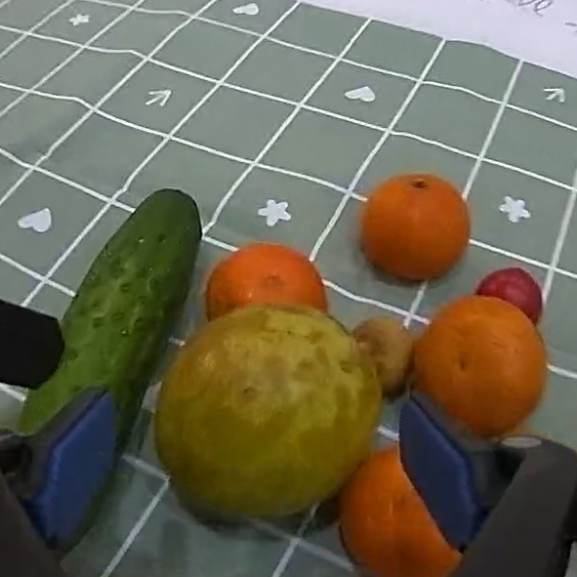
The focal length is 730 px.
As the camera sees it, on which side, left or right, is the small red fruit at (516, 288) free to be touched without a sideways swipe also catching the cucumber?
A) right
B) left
A
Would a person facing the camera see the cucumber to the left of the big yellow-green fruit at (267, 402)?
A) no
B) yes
A
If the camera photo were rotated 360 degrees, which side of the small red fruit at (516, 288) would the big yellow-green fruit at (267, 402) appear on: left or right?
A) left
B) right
A
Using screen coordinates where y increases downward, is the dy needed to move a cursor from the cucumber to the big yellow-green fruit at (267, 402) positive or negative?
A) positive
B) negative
A
